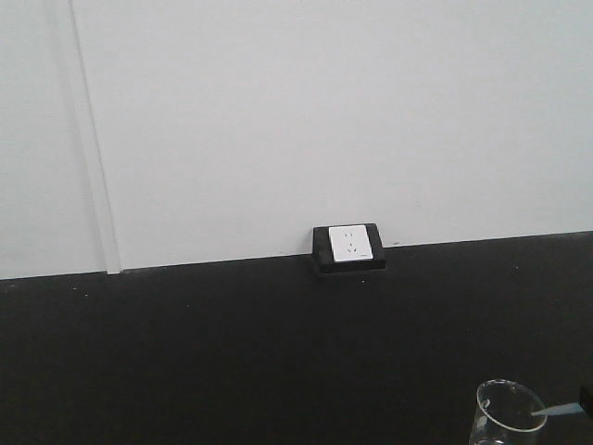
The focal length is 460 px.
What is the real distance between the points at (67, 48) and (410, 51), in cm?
63.7
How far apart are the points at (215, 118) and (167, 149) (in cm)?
11.5
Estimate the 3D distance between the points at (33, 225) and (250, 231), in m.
0.44
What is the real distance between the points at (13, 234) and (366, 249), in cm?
72.8
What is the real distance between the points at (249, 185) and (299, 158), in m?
0.12
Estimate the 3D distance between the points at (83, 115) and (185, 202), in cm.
25.0
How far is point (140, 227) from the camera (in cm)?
96.7
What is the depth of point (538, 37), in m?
0.93
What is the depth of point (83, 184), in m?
0.91
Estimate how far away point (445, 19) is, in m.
0.89
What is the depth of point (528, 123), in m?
1.01
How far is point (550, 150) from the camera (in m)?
1.05
